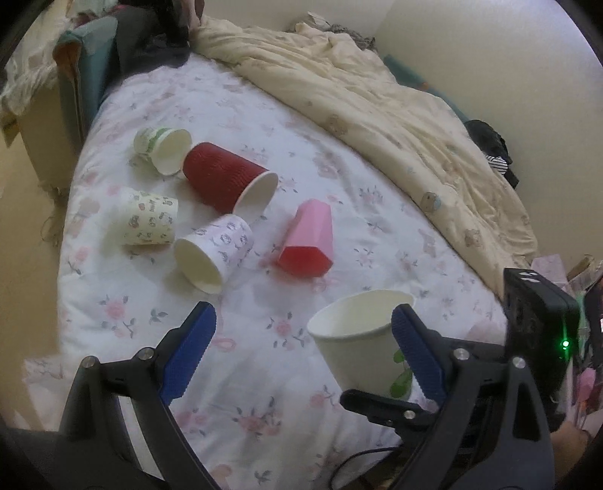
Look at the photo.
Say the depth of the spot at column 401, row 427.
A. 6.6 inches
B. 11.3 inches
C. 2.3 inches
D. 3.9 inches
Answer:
D
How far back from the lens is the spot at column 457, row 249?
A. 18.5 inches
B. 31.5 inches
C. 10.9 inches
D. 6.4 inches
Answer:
A
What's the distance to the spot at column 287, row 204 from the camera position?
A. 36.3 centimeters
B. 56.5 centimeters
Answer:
A
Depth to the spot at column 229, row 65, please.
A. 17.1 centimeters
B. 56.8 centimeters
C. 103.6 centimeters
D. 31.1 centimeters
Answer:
B
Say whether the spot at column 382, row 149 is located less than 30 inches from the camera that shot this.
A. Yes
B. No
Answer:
A
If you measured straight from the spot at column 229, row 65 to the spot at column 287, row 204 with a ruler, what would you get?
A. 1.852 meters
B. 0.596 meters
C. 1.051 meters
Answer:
B
